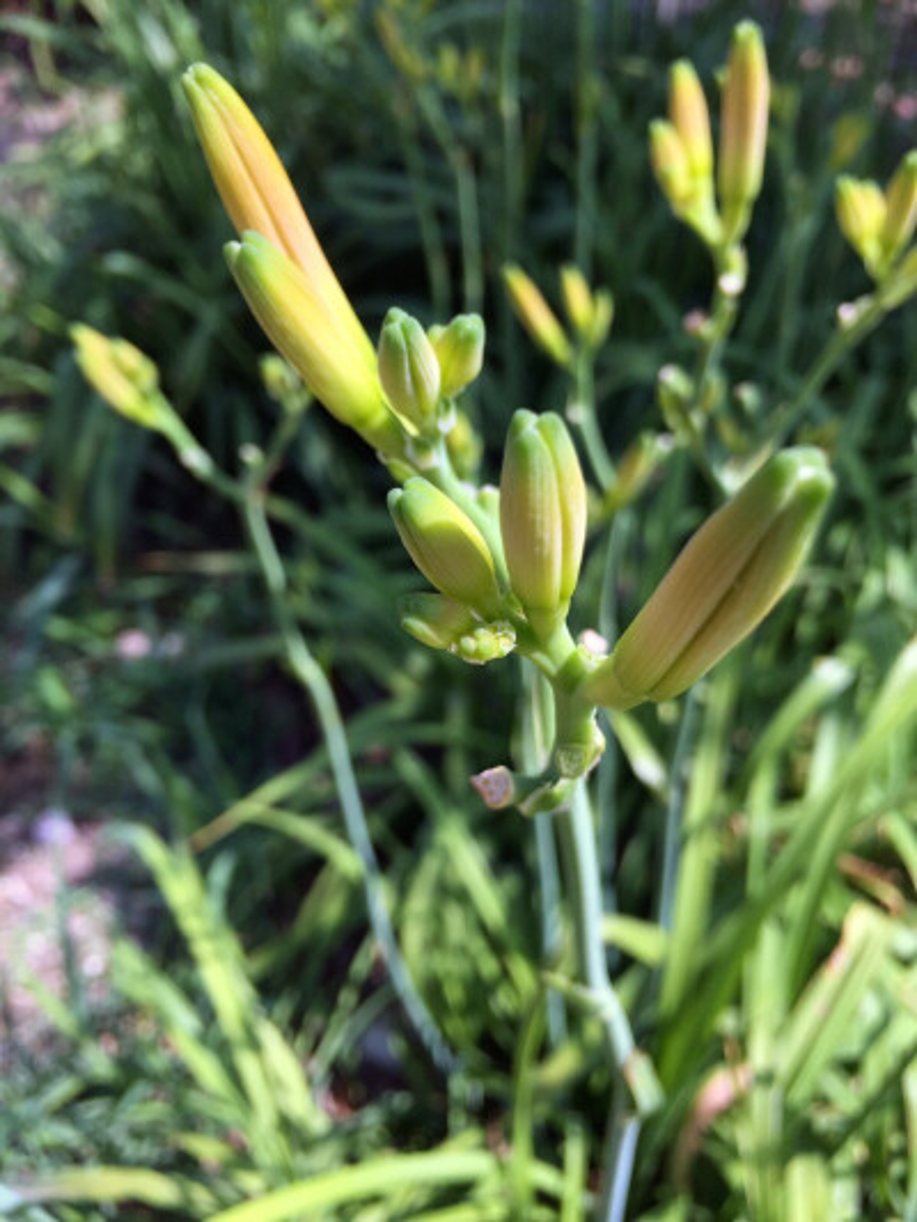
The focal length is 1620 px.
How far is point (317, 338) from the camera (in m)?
0.355
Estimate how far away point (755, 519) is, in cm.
30.7
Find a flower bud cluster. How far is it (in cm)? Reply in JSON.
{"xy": [698, 143], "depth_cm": 53.7}
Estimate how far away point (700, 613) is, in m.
0.323
